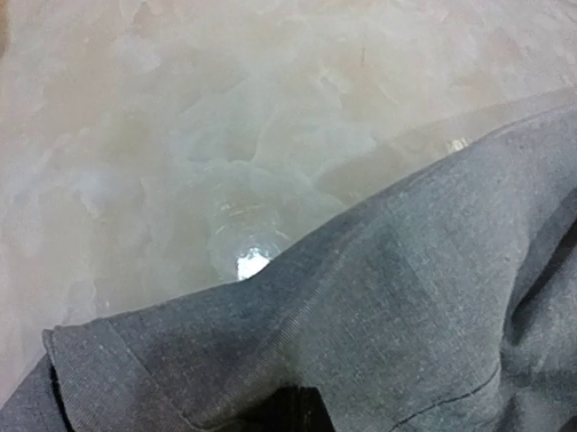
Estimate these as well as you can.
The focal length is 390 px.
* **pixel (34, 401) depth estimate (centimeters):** 8.4
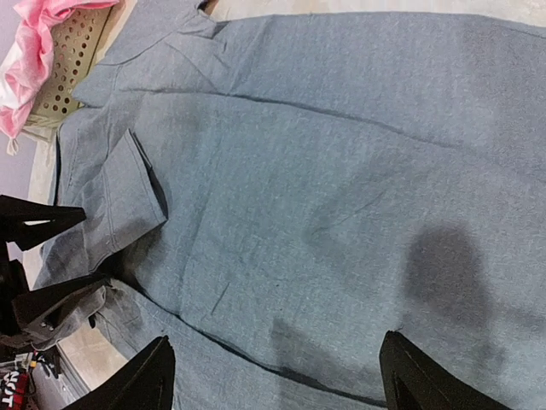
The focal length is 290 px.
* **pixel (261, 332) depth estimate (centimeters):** 16.8
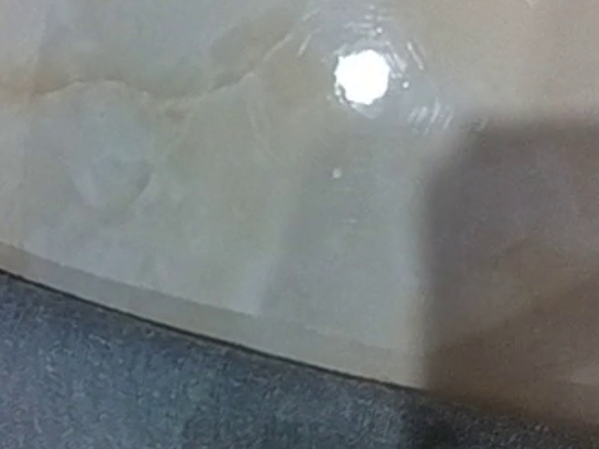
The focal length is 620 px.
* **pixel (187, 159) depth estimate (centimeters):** 10.3
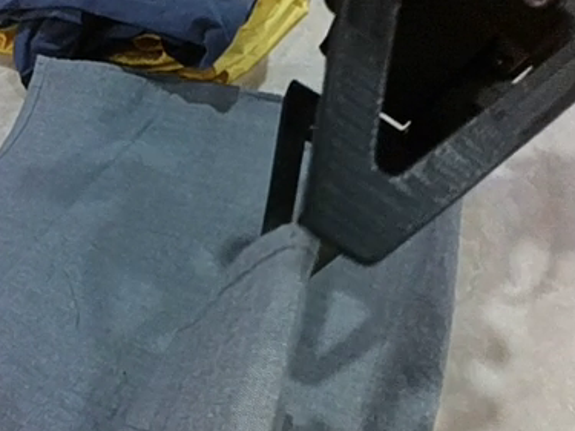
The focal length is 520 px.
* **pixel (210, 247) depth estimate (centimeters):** 30.0
